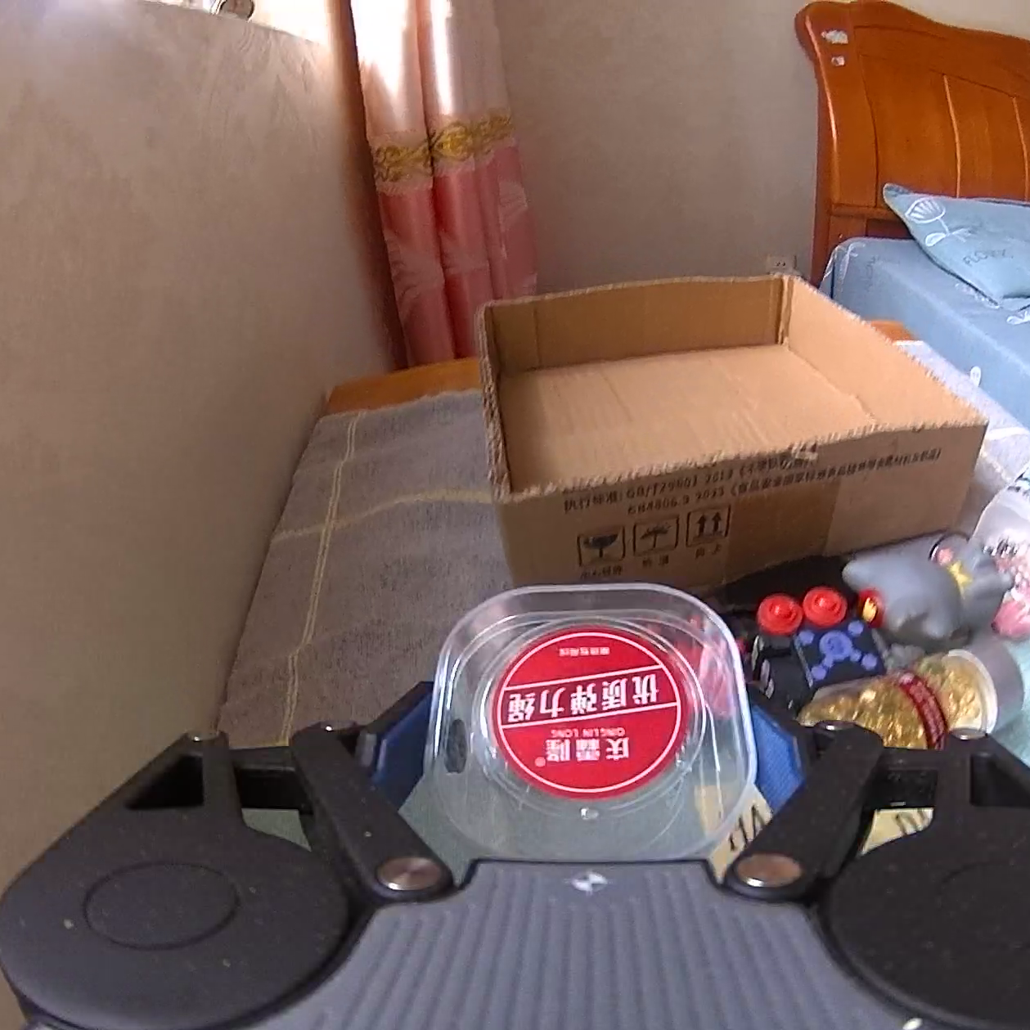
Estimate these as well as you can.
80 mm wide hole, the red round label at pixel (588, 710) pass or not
Yes
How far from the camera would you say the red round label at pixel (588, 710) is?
128 mm
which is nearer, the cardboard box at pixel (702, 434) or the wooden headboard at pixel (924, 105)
The cardboard box
